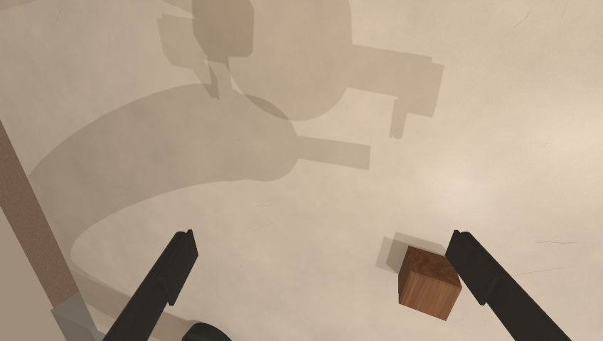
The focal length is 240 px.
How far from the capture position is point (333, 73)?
0.165 m

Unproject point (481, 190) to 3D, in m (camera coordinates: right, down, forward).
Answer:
(0.118, 0.013, 0.156)

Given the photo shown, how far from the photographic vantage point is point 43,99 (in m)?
0.295

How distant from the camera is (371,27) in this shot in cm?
14.8

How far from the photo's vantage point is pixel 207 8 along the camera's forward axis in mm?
182

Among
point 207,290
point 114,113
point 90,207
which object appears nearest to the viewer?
point 114,113

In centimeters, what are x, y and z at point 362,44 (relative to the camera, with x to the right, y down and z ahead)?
(3.9, -8.2, 15.3)

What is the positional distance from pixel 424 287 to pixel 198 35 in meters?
0.254

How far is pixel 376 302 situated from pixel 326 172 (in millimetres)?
130

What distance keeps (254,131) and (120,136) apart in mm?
176

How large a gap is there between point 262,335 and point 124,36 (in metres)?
0.356

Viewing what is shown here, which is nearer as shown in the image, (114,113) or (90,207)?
(114,113)

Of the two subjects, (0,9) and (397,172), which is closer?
(397,172)

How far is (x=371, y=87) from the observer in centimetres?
15.9

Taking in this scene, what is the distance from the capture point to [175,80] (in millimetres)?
215

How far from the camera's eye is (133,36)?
0.215 meters

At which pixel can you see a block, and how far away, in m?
(428, 283), 0.157 m

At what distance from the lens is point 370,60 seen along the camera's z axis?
154 millimetres
